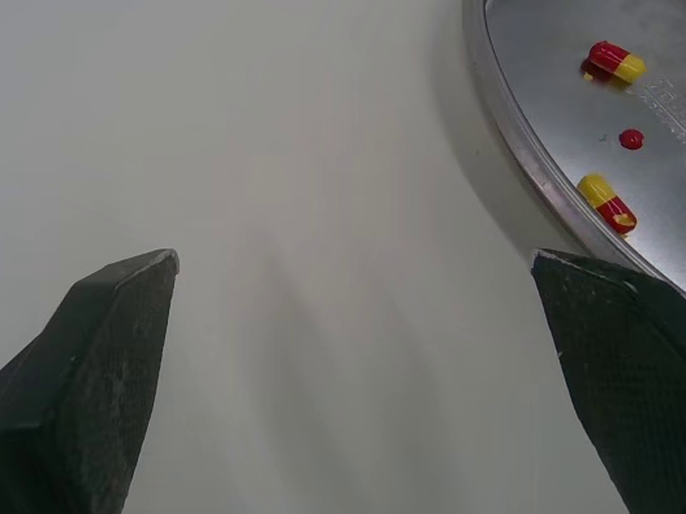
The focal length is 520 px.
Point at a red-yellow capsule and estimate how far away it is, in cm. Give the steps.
Pixel: (594, 188)
Endpoints: (585, 177), (629, 230)
Size in the image = √((629 - 585)² + (230 - 177)²) = 69 px
Actual size ≈ 1.9 cm
Depth = focal length × actual size / size in the image = 520 × 1.9 / 69 = 14.3 cm
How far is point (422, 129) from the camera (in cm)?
16.9
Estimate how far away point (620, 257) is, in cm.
12.9
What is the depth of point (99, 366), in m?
0.065
